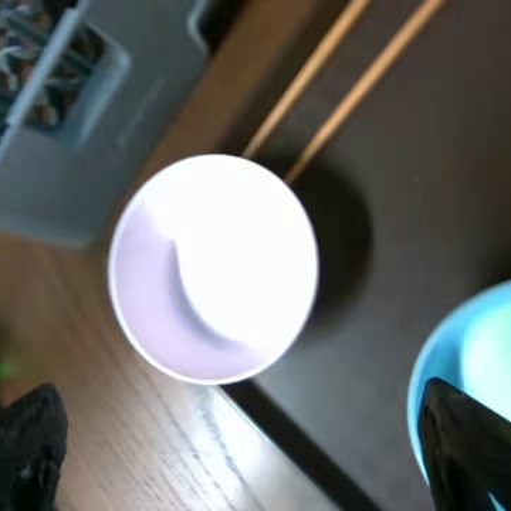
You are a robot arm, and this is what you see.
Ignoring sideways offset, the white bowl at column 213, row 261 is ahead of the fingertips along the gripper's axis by 0.188 metres.
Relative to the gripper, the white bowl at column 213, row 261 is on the left.
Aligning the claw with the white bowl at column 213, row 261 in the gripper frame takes 0.013 metres left and 0.053 metres down.
